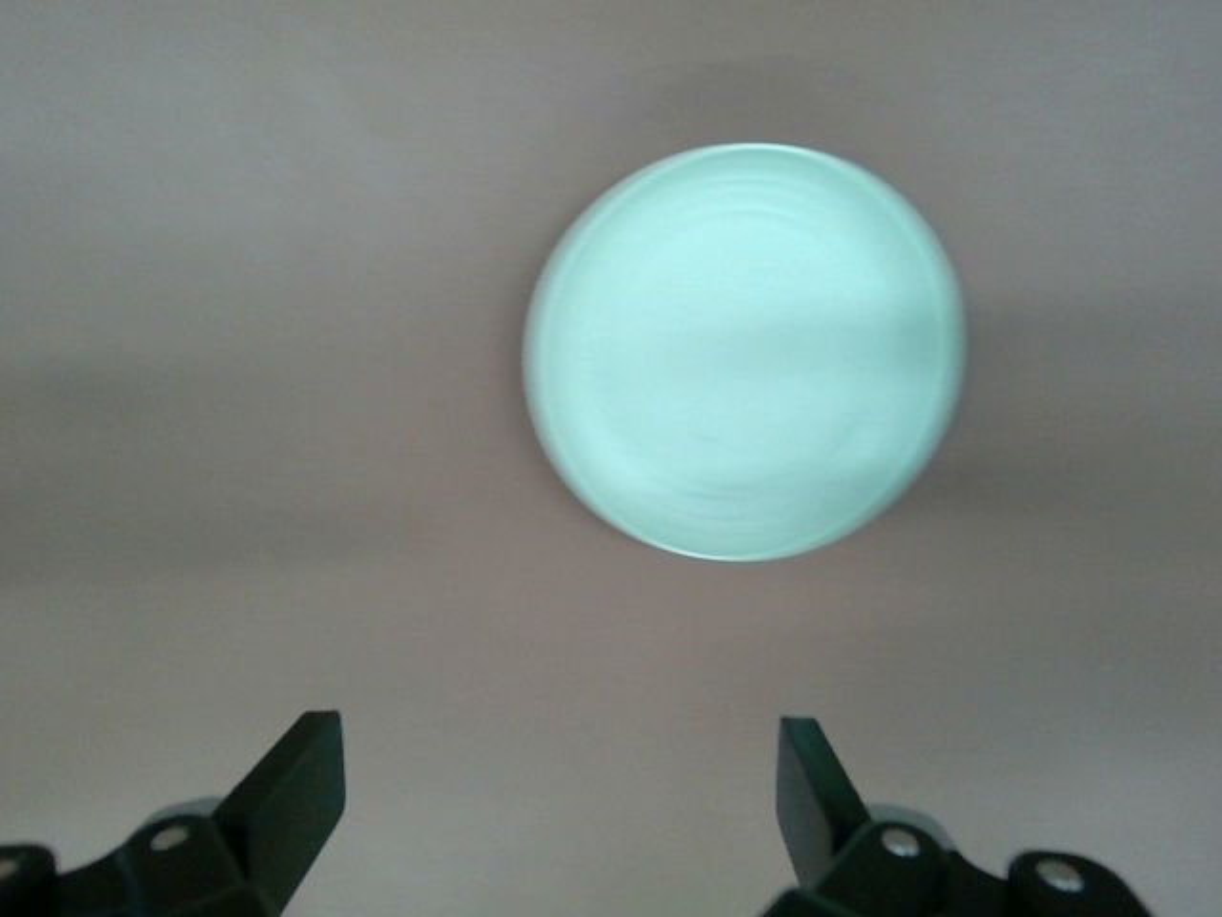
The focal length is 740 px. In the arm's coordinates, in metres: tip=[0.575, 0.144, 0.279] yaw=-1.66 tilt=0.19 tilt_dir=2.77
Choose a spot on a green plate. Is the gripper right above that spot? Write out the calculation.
Green plate: at (745, 348)
Where the gripper would land: (616, 425)
Gap right in the image ≈ 0.071 m
Gap up in the image ≈ 0.043 m
Image right, in the arm's axes = (cos(yaw), sin(yaw)) = (cos(-1.66), sin(-1.66)) = (-0.089, -0.996)
Image up, in the arm's axes = (-sin(yaw), cos(yaw)) = (0.996, -0.089)
Move = gap right × image right + gap up × image up = 0.071 × (-0.089, -0.996) + 0.043 × (0.996, -0.089) = (0.037, -0.075) m
New position = tip + move = (0.575, 0.144) + (0.037, -0.075) = (0.612, 0.069) m
Distance to move = √(0.037² + (-0.075)²) = 0.084 m
Lined up (within 0.02 m)? 0.084 ≥ 0.02, so no
